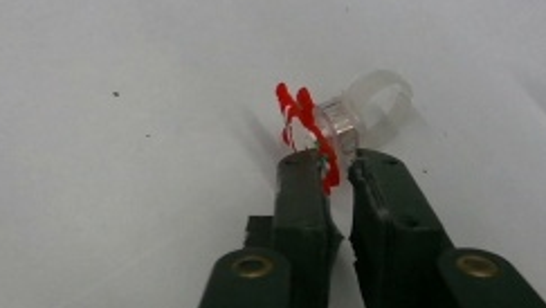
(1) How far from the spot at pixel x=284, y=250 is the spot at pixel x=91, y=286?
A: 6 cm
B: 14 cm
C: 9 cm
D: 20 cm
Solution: A
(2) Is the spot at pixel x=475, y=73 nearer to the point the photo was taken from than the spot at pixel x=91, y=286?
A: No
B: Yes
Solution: A
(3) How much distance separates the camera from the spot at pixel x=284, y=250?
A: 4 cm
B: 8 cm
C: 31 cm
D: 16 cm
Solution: B
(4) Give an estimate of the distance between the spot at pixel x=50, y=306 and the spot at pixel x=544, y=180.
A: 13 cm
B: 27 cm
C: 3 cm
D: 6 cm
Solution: A
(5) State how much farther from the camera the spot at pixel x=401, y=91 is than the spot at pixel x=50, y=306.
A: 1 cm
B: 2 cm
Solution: B
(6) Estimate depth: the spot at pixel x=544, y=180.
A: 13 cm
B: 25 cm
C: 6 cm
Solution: A
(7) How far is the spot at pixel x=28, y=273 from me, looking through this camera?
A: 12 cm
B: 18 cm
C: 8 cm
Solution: A
